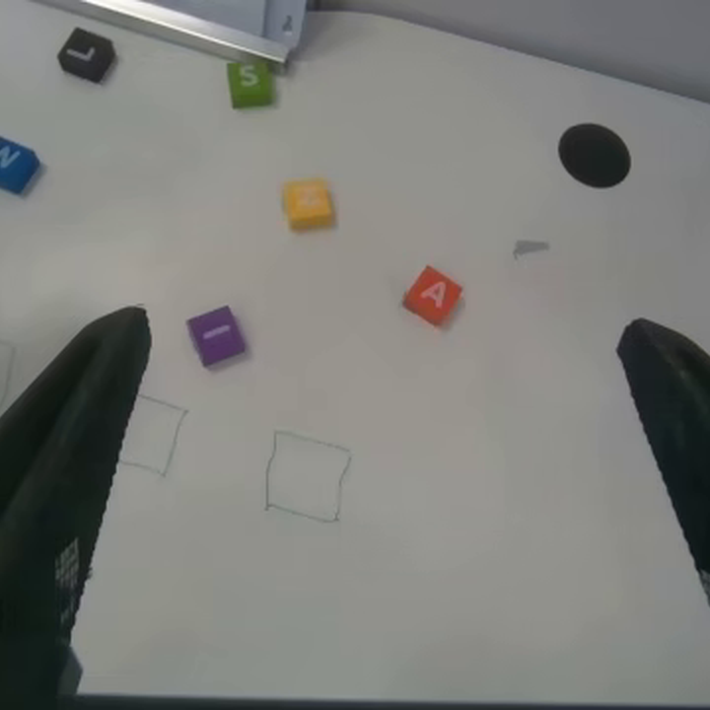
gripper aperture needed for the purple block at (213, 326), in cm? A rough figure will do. 3 cm
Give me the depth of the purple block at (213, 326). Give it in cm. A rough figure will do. 41 cm
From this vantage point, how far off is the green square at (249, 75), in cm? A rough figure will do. 47 cm
